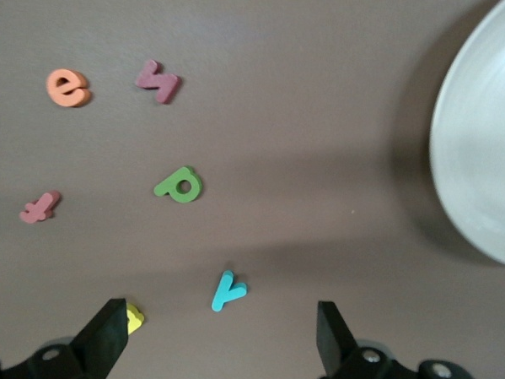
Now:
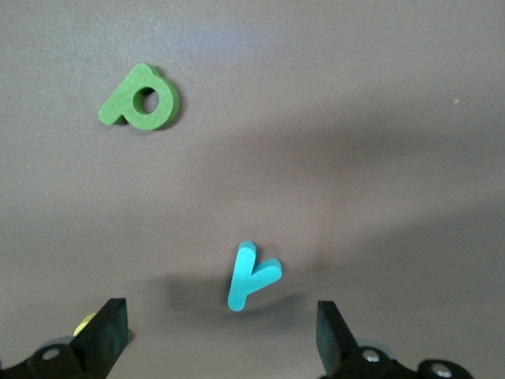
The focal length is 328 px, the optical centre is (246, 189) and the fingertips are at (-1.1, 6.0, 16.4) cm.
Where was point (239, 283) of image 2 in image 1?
[220, 295]
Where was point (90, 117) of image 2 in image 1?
[147, 188]
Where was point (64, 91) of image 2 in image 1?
[134, 174]
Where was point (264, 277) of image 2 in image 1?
[236, 293]
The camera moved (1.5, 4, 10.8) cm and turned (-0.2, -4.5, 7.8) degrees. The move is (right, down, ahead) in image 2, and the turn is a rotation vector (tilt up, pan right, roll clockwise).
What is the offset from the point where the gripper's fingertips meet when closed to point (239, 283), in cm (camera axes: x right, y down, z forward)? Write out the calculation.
Same point in image 1: (220, 295)
Lens distortion: small
Corrected for the turn = (220, 295) rotated by (0.2, 4.5, -7.8) degrees = (260, 294)
Disparity in x = 260 - 239 = 21 px
Pixels from centre = 260 - 246 = 14 px
Depth = (focal length × move right - pixels from centre × move ahead) / disparity = (328 × 1.5 - 14 × 10.8) / 21 = (492 - 151.2) / 21 = 340.8 / 21 = 16.2 cm
Right of the camera = (x - centre x) × depth / focal length = (239 - 246) × 16.2 / 328 = -0.3 cm
Down from the camera = (y - centre y) × depth / focal length = (283 - 189) × 16.2 / 328 = 4.6 cm
From the fingertips = (right, down, depth) - fingertips = (-0.3, 4.6, 16.2) - (-1.1, 6.0, 16.4) = (0.8, -1.4, -0.2) cm
Would the fingertips close on that exact spot? maybe
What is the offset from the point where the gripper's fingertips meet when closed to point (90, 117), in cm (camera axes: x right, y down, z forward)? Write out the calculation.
Same point in image 1: (147, 188)
Lens distortion: small
Corrected for the turn = (147, 188) rotated by (0.2, 4.5, -7.8) degrees = (175, 198)
Disparity in x = 175 - 90 = 85 px
Pixels from centre = 175 - 246 = -71 px
Depth = (focal length × move right - pixels from centre × move ahead) / disparity = (328 × 1.5 - (-71) × 10.8) / 85 = (492 - (-766.8)) / 85 = 1258.8 / 85 = 14.8 cm
Right of the camera = (x - centre x) × depth / focal length = (90 - 246) × 14.8 / 328 = -7.0 cm
Down from the camera = (y - centre y) × depth / focal length = (117 - 189) × 14.8 / 328 = -3.2 cm
From the fingertips = (right, down, depth) - fingertips = (-7.0, -3.2, 14.8) - (-1.1, 6.0, 16.4) = (-5.9, -9.2, -1.6) cm
Would the fingertips close on that exact spot? no
